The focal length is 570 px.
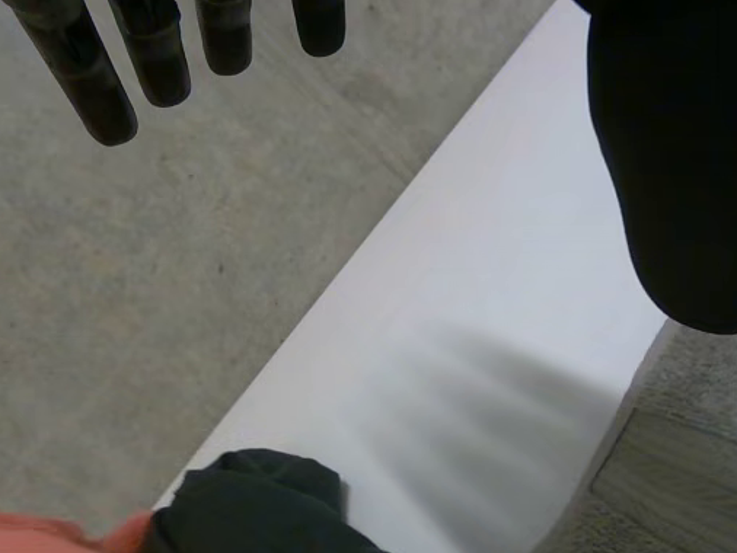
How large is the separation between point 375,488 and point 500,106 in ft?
1.312

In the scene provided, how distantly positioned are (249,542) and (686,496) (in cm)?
17.9

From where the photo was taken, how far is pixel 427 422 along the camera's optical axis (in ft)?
1.073

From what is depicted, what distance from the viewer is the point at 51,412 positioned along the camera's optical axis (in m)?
0.536

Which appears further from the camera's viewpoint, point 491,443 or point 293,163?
point 293,163

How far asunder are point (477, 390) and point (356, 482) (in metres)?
0.093

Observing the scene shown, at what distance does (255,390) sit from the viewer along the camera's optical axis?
57.5 centimetres

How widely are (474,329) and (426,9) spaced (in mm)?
412

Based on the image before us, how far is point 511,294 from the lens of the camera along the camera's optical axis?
13.62 inches

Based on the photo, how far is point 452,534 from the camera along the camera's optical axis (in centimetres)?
26.0

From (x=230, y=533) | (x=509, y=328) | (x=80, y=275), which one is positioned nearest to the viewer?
(x=230, y=533)

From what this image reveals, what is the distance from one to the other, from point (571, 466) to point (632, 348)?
5.8cm

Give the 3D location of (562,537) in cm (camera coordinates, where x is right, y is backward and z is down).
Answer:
(7.4, -22.1, 9.9)

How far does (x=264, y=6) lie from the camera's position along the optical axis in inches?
21.81

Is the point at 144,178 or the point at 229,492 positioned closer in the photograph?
the point at 229,492

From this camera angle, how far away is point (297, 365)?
1.752 feet

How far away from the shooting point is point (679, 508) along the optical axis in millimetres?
198

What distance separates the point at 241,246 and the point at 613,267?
1.252 feet

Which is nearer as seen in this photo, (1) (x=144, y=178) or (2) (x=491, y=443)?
(2) (x=491, y=443)

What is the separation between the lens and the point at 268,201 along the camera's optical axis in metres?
0.582

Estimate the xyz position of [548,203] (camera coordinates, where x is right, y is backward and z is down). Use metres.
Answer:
(0.117, -0.381, -0.048)

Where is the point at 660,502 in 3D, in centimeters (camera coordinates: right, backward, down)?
(10.1, -20.4, 7.9)

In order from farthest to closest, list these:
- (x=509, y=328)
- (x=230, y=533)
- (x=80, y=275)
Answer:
(x=80, y=275)
(x=509, y=328)
(x=230, y=533)
